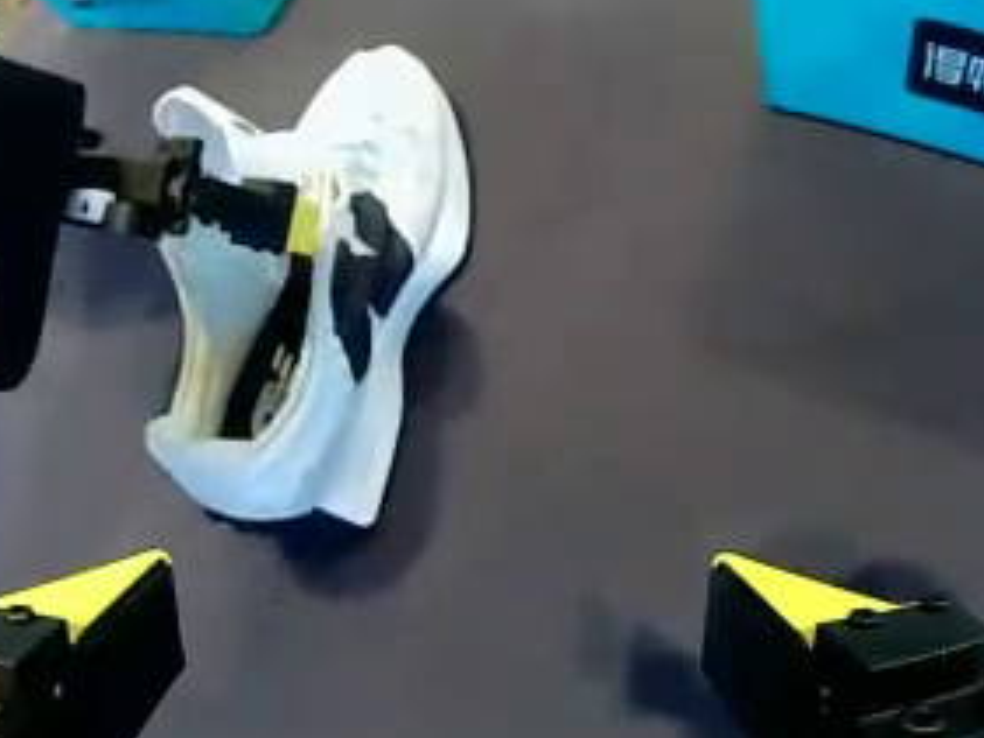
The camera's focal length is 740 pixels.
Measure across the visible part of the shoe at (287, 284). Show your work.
Real size ≈ 14.1 cm
Edge pixels: (176, 282), (439, 288)
Size in pixels = sqrt((439 - 176)^2 + (288 - 282)^2) = 263 px
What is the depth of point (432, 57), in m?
0.487
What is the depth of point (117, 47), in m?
0.694
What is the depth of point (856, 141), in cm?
34.1
